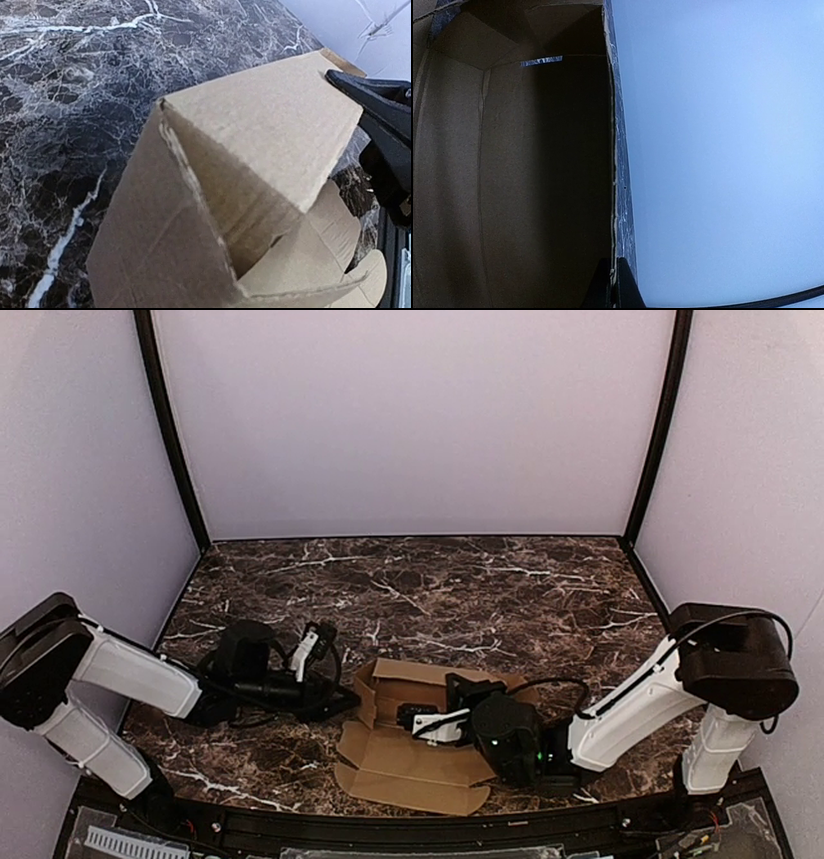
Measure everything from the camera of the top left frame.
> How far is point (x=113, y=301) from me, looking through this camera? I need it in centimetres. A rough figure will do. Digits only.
12
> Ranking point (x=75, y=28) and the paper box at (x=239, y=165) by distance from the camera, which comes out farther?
point (x=75, y=28)
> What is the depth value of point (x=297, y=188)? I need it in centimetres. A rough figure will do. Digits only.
8
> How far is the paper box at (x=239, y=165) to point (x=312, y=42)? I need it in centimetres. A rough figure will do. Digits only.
57
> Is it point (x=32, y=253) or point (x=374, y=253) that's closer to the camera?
point (x=32, y=253)
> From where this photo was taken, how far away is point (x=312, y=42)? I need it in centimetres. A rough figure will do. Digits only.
58
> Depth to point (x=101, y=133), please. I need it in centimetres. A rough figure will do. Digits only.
20
